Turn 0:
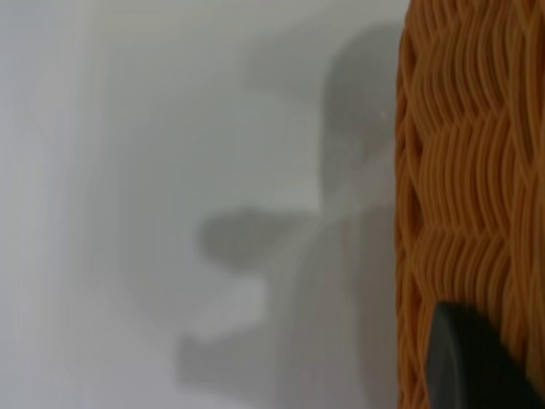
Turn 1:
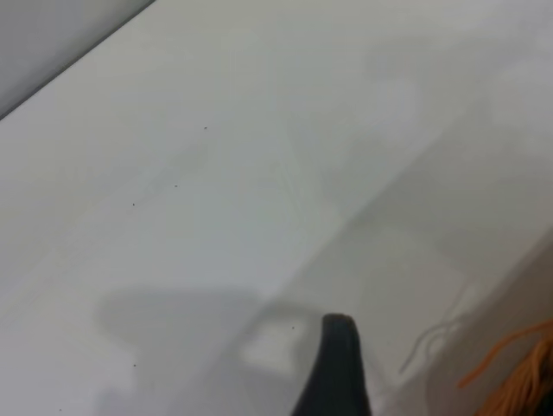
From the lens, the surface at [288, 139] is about thirty-seven centimetres away.
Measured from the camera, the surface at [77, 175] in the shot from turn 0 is thirty centimetres away.
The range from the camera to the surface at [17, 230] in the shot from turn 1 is thirty-four centimetres.
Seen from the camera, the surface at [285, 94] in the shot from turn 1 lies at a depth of thirty-eight centimetres.
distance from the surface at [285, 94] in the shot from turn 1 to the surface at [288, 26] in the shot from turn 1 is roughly six centimetres
